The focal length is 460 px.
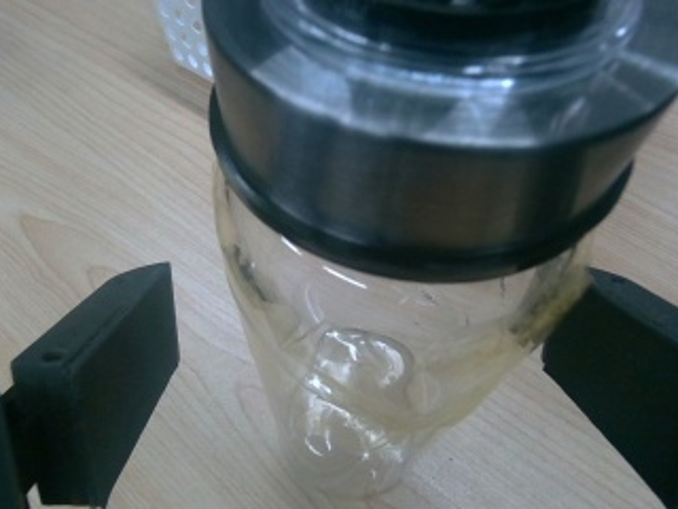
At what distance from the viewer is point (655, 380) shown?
7.5cm

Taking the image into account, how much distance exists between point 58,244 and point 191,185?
2.93 inches

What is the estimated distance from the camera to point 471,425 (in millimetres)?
187

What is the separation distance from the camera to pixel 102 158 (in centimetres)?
26.4

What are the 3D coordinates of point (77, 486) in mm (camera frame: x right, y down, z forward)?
(-39, 34, 66)

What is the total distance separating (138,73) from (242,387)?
0.773 ft

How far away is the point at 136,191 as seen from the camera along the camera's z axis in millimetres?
250

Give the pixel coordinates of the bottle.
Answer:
(371, 350)

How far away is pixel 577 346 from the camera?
9.2 cm

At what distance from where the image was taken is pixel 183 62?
302 mm

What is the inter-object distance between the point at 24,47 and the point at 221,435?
0.322 metres

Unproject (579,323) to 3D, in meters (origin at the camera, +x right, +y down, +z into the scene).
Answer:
(0.047, 0.013, 0.091)

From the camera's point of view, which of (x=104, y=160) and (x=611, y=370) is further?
(x=104, y=160)

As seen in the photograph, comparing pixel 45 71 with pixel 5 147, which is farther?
pixel 45 71

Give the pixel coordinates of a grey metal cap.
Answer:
(445, 138)

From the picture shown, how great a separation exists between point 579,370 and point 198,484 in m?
0.143

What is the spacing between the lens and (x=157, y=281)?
8.8cm

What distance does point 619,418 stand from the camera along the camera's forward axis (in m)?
0.082

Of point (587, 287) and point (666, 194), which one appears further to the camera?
point (666, 194)
